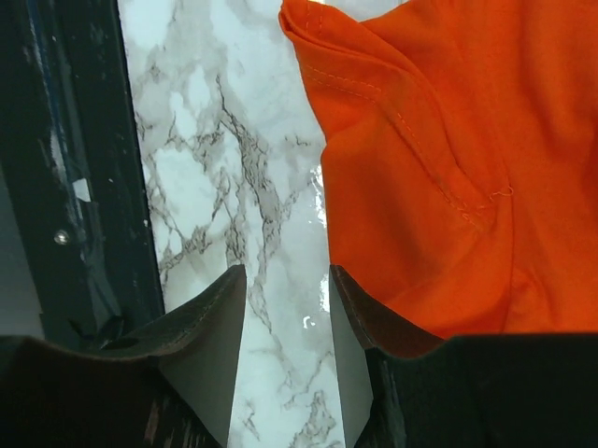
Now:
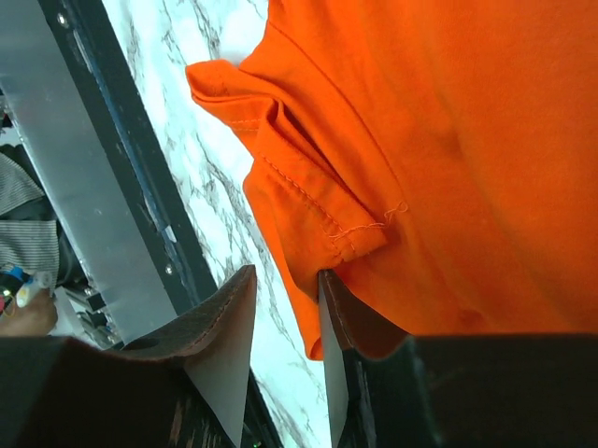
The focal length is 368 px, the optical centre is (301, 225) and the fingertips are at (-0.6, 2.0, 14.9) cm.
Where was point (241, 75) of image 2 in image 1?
[363, 30]
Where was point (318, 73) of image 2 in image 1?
[461, 62]
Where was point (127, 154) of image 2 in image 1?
[40, 67]
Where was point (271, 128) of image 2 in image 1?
[404, 94]
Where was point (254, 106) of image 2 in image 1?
[368, 67]
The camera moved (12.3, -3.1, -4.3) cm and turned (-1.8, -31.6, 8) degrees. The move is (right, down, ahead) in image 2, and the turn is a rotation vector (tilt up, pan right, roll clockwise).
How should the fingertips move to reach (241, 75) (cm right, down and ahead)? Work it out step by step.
Same point in image 1: (363, 30)
Lens distortion: small
Corrected for the turn = (363, 30) rotated by (1.8, 31.6, -8) degrees = (583, -69)
Shift in x = 583 − 241 = 342 px
Pixels from centre = 583 − 301 = 282 px
Depth = (focal length × move right − pixels from centre × move ahead) ÷ shift = (368 × 12.3 − 282 × (-4.3)) ÷ 342 = (4526.4 − (-1212.6)) ÷ 342 = 5739 ÷ 342 = 16.8 cm
Right of the camera = (x − centre x) × depth ÷ focal length = (241 − 301) × 16.8 ÷ 368 = -2.7 cm
Down from the camera = (y − centre y) × depth ÷ focal length = (75 − 225) × 16.8 ÷ 368 = -6.8 cm
From the fingertips = (right, down, depth) − fingertips = (-2.7, -6.8, 16.8) − (-0.6, 2.0, 14.9) = (-2.1, -8.8, 1.9) cm
Between the fingers? no
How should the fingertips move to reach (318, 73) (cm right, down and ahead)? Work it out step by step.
Same point in image 1: (461, 62)
Lens distortion: small
Corrected for the turn = (461, 62) rotated by (1.8, 31.6, -8) degrees = (785, -103)
Shift in x = 785 − 318 = 467 px
Pixels from centre = 785 − 301 = 484 px
Depth = (focal length × move right − pixels from centre × move ahead) ÷ shift = (368 × 12.3 − 484 × (-4.3)) ÷ 467 = (4526.4 − (-2081.2)) ÷ 467 = 6607.6 ÷ 467 = 14.1 cm
Right of the camera = (x − centre x) × depth ÷ focal length = (318 − 301) × 14.1 ÷ 368 = 0.7 cm
Down from the camera = (y − centre y) × depth ÷ focal length = (73 − 225) × 14.1 ÷ 368 = -5.8 cm
From the fingertips = (right, down, depth) − fingertips = (0.7, -5.8, 14.1) − (-0.6, 2.0, 14.9) = (1.3, -7.8, -0.8) cm
Between the fingers? no
